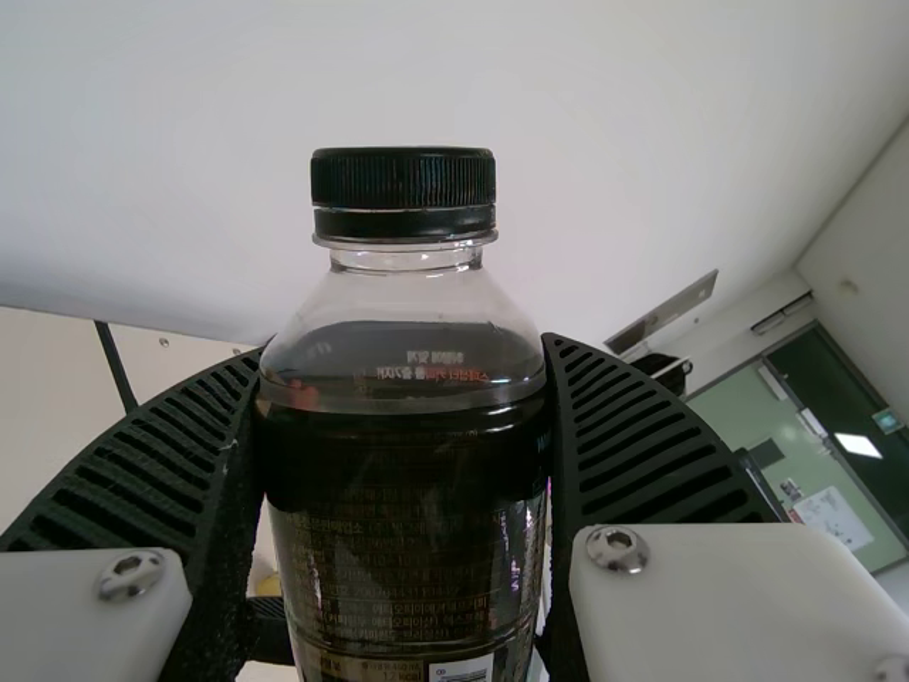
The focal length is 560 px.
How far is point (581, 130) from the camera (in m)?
0.752
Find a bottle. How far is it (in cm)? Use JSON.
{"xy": [402, 425], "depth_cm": 9.3}
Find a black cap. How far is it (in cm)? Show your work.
Location: (374, 192)
Edge pixels: (403, 148), (403, 239)
Apparent size = 239 − 148 = 91 px
Real size ≈ 1.6 cm
Depth = focal length × real size ÷ apparent size = 560 × 1.6 ÷ 91 = 9.8 cm
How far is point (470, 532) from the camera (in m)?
0.099
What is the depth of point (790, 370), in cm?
410.9
